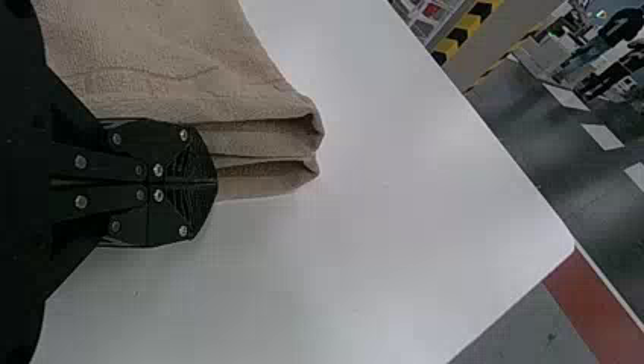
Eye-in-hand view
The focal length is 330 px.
Query: What depth would a depth sensor at the camera report for the surface at (337, 328) in mm? Digits only.
Result: 197
Query: How far is the surface at (306, 55) from where the picture was taken in mm? Digits only.
Result: 360
Query: what is distance of the surface at (582, 231) to the camera
[mm] Digits only.
Result: 2845
Query: Checking: how far is the surface at (559, 213) from my camera right now in mm? Digits only.
Result: 2800
